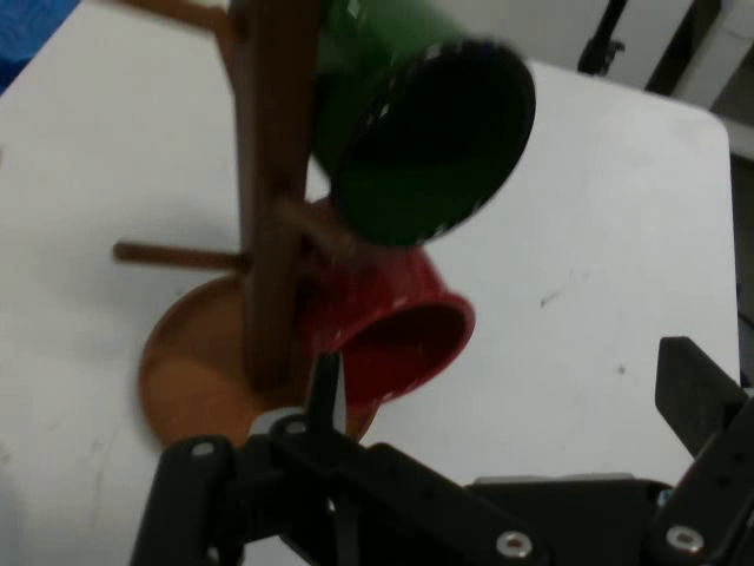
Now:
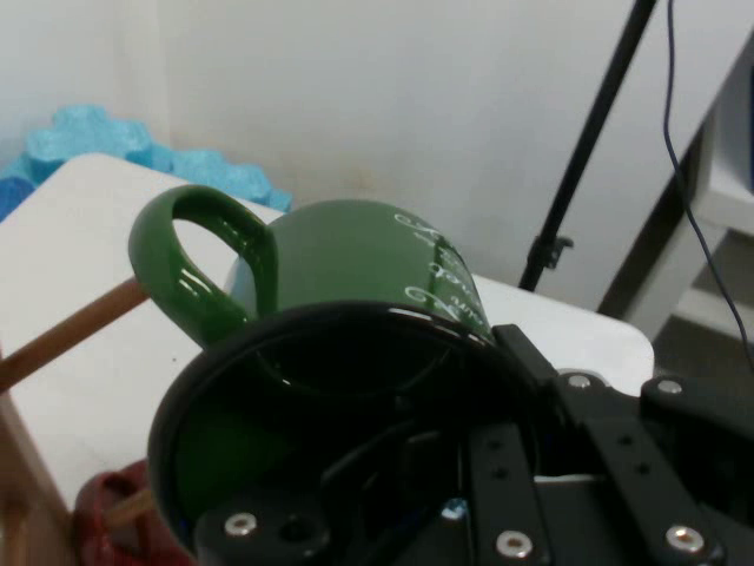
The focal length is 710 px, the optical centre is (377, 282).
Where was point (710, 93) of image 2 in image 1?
out of view
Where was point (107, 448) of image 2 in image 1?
[232, 228]
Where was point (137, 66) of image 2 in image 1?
out of view
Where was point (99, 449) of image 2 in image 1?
[224, 229]
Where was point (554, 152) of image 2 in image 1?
out of view
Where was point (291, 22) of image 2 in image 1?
out of view
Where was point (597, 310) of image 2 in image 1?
hidden
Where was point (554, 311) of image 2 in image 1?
[629, 101]
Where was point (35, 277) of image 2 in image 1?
[116, 73]
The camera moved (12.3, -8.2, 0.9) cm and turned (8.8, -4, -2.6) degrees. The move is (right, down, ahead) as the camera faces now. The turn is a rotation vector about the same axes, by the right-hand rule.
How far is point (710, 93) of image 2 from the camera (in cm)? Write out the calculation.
In image 1: out of view, so can't triangulate
Depth ≈ 88.3 cm
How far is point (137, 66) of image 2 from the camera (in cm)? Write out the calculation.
In image 1: out of view, so can't triangulate
Depth ≈ 101.1 cm
